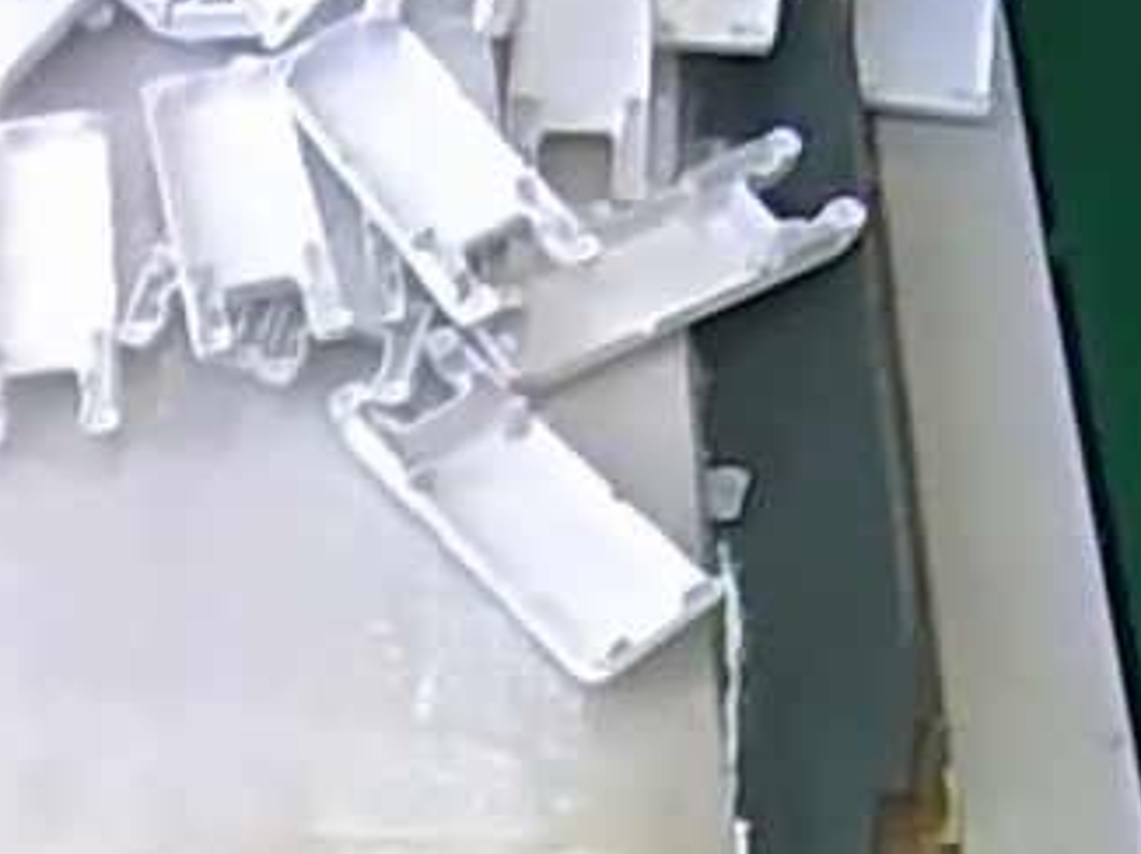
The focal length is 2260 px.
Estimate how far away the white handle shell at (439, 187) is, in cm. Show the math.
Edge pixels: (294, 51), (509, 308)
Actual size ≈ 8.8 cm
Size in the image = √((509 − 294)² + (308 − 51)²) = 335 px
Distance = focal length × actual size / size in the image = 2260 × 8.8 / 335 = 59.4 cm
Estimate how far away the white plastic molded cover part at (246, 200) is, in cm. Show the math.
Edge pixels: (208, 68), (283, 380)
Actual size ≈ 8.5 cm
Size in the image = √((283 − 208)² + (380 − 68)²) = 321 px
Distance = focal length × actual size / size in the image = 2260 × 8.5 / 321 = 59.8 cm
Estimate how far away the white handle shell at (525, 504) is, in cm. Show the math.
Edge pixels: (377, 371), (666, 647)
Actual size ≈ 9.6 cm
Size in the image = √((666 − 377)² + (647 − 371)²) = 400 px
Distance = focal length × actual size / size in the image = 2260 × 9.6 / 400 = 54.2 cm
